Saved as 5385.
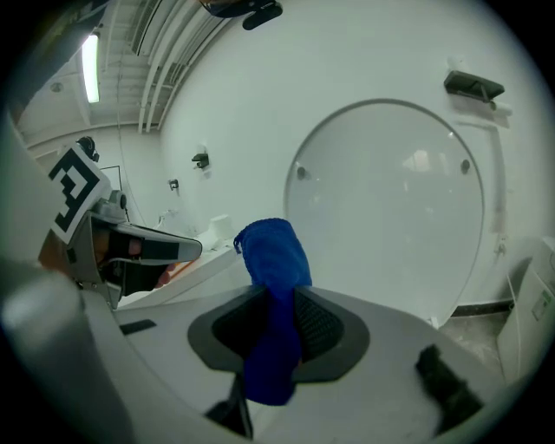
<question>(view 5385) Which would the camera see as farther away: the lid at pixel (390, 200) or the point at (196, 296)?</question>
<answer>The point at (196, 296).</answer>
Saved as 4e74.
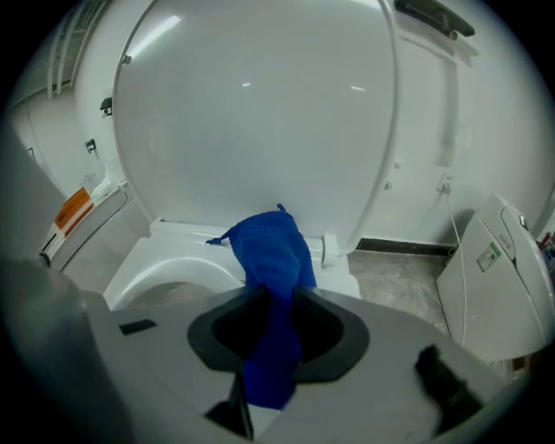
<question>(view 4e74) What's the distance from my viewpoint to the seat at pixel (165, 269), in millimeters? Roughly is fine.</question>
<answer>137 mm.</answer>
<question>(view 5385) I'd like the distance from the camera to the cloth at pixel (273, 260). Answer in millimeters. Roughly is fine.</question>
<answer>108 mm.</answer>
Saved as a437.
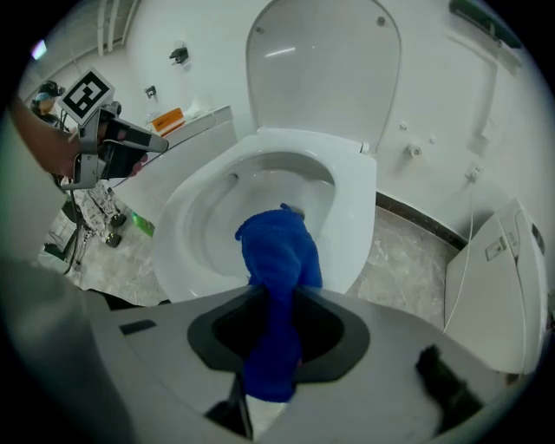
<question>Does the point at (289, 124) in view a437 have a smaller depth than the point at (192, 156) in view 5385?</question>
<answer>Yes.</answer>
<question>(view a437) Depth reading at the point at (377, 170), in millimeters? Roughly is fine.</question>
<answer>544 mm.</answer>
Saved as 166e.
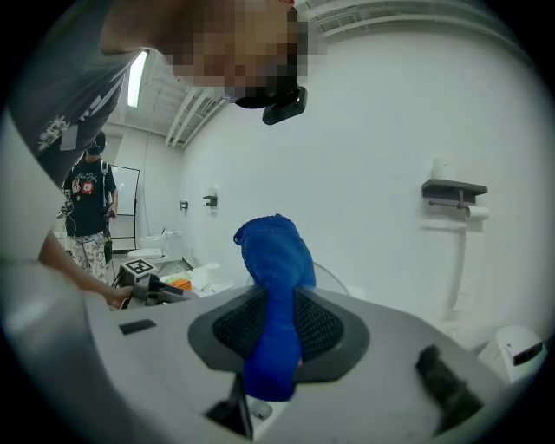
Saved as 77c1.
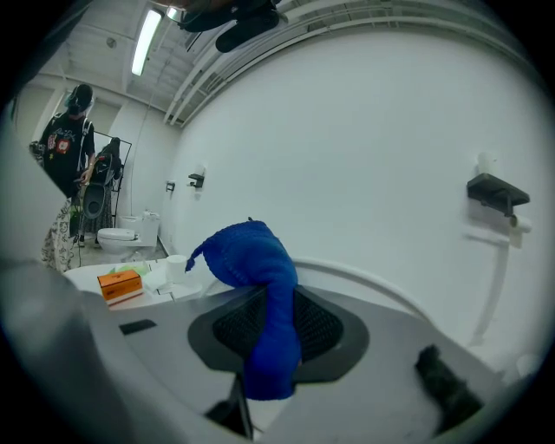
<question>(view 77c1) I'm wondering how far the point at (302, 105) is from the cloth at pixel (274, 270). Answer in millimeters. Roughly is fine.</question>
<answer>833 mm.</answer>
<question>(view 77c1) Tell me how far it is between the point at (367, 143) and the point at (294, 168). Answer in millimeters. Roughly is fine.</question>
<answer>314 mm.</answer>
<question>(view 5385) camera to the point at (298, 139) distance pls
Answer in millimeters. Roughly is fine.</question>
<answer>567 mm.</answer>
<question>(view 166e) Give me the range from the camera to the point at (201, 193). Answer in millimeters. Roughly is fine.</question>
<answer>1610 mm.</answer>
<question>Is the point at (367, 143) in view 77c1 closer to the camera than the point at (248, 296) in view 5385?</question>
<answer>No.</answer>
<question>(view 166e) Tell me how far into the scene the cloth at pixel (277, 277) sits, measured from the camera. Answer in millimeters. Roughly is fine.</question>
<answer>102 mm.</answer>
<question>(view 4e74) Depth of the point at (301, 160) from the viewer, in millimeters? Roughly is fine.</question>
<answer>100 mm.</answer>
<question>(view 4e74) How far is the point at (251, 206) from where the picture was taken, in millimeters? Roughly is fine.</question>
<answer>137 mm.</answer>
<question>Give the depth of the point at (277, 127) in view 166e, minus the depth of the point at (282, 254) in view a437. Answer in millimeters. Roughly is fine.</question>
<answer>746 mm.</answer>
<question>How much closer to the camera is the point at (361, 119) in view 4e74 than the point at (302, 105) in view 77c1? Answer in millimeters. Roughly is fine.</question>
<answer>496 mm.</answer>
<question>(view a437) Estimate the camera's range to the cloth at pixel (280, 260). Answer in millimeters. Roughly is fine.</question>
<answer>106 mm.</answer>
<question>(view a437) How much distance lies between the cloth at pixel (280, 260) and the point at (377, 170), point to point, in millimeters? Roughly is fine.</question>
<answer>724 mm.</answer>
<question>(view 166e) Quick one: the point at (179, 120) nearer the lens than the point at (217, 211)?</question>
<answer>No.</answer>
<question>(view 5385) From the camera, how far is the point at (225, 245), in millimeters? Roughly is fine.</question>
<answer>525 mm.</answer>
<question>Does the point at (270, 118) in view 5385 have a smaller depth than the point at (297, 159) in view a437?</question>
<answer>No.</answer>
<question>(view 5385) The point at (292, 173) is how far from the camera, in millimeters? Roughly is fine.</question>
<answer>229 mm.</answer>
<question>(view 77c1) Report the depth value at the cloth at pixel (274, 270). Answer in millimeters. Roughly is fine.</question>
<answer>100 mm.</answer>
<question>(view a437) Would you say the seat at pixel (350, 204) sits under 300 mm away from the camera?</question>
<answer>Yes.</answer>
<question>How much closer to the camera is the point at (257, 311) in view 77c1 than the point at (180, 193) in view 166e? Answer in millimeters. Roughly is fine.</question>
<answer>2283 mm.</answer>
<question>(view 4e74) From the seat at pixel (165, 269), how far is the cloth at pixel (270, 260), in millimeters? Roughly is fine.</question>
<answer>153 mm.</answer>
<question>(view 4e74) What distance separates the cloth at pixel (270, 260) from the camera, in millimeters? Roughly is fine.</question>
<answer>108 mm.</answer>
